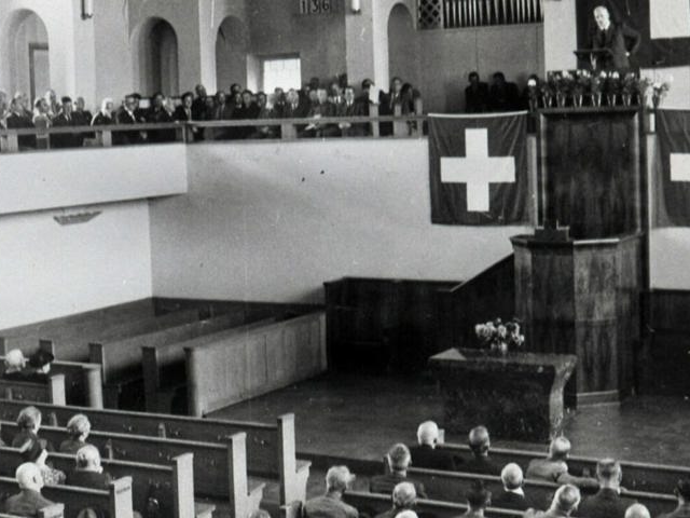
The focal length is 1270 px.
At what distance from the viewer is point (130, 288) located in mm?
20492

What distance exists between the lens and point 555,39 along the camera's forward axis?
18.5 m

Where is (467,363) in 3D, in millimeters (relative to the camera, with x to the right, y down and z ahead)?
(1357, 1155, 14129)

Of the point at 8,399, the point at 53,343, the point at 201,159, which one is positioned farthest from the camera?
the point at 201,159

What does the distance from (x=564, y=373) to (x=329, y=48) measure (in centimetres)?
1104

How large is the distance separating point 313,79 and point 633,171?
595 cm

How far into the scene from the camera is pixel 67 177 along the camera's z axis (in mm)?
18006

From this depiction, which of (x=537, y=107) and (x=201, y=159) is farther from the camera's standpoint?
(x=201, y=159)

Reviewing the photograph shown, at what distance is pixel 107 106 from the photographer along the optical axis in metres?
19.3

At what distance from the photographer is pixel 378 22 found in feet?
73.3

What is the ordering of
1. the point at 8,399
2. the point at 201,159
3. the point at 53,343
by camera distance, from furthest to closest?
1. the point at 201,159
2. the point at 53,343
3. the point at 8,399

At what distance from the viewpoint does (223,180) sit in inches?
792

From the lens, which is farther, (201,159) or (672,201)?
(201,159)

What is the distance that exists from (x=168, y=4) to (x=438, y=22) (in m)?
4.87

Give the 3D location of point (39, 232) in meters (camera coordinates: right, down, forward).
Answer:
(-4.47, -0.39, 18.43)

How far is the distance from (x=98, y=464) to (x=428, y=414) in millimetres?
6470

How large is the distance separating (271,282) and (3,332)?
14.2ft

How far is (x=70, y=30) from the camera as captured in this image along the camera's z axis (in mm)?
21640

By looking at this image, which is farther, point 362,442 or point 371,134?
point 371,134

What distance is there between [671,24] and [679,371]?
15.3ft

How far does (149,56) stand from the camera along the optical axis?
2350 cm

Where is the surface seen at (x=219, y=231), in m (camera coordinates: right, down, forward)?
(-2.01, -0.44, 20.29)

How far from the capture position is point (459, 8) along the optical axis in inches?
886
